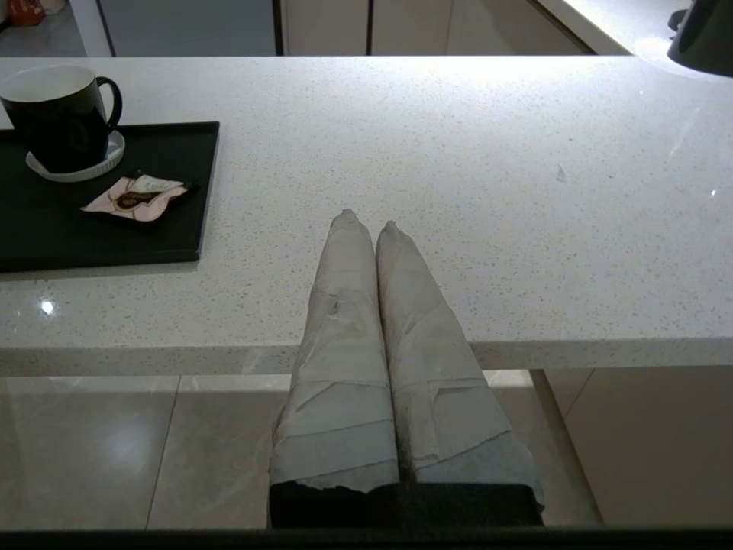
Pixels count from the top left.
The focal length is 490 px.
- Say the depth of pixel (585, 445). Answer in cm. Return JSON.
- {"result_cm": 114.6}
- Estimate the true distance between pixel (595, 441) and pixel (623, 328). Answer in cm. Return JSON.
- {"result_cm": 83.4}
- Estimate the true distance between pixel (243, 302) and pixel (585, 445). Answer in cm. Return JSON.
- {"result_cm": 102.6}
- Distance of pixel (246, 304) relative to pixel (688, 273)? Answer in cm. Return JSON.
- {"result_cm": 38.2}
- In terms of depth, which comes first from the camera: pixel (243, 302) or pixel (606, 240)? Return JSON.
- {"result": "pixel (243, 302)"}
- Please identify which of pixel (595, 441) and pixel (688, 273) is nearest the camera. Return JSON.
- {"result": "pixel (688, 273)"}
- Compute the depth of pixel (246, 304) in camera coordinates. Answer in cm. Return JSON.
- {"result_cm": 39.1}
